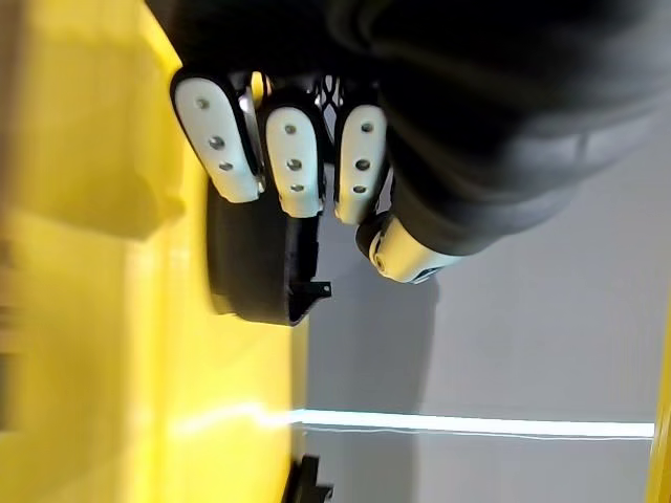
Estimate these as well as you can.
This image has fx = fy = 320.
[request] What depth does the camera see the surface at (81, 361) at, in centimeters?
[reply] about 12.6 cm
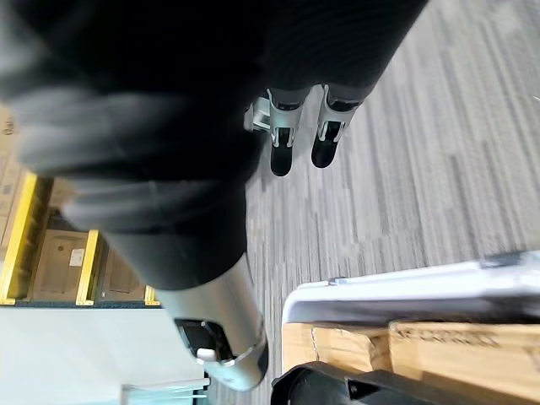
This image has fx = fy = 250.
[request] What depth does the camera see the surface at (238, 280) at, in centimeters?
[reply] about 9.2 cm
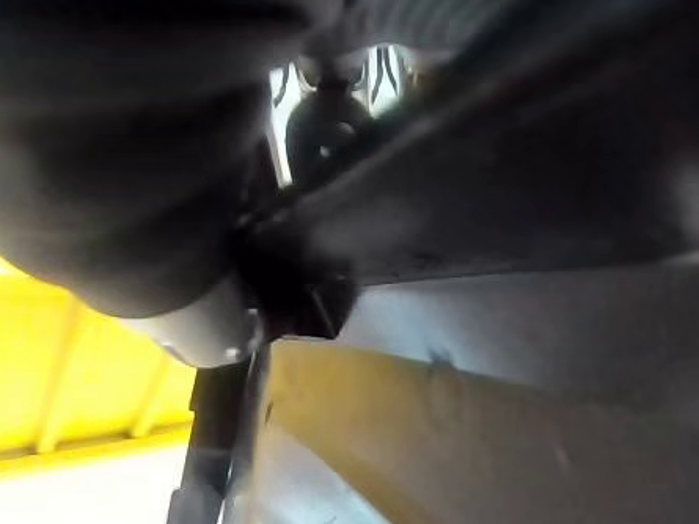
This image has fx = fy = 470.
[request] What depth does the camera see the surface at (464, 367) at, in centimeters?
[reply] about 6.7 cm
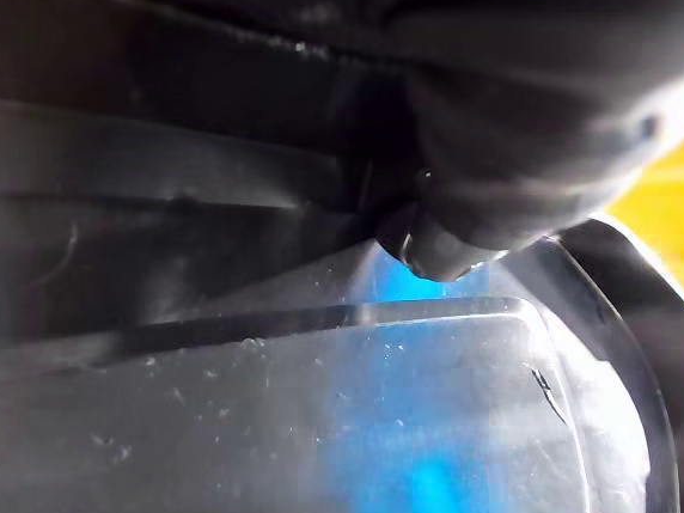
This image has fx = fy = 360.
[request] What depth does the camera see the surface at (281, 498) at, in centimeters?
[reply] about 10.2 cm
